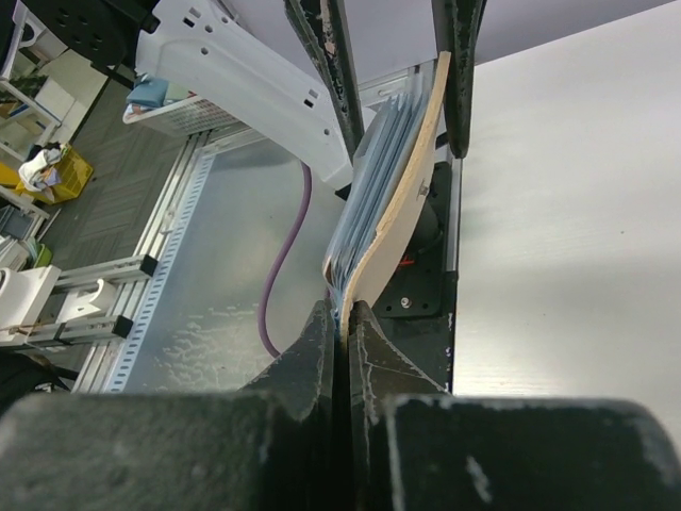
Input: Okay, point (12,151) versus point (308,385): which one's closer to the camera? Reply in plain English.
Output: Looking at point (12,151) and point (308,385), what sits nearer the lens is point (308,385).
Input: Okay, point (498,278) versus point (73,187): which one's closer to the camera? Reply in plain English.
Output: Looking at point (498,278) and point (73,187), what sits nearer the lens is point (498,278).
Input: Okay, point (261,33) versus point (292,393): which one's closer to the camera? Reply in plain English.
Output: Looking at point (261,33) and point (292,393), what sits nearer the lens is point (292,393).
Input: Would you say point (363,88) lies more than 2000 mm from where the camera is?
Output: no
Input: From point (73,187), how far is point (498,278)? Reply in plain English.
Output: Between point (73,187) and point (498,278), the distance is 3475 mm.
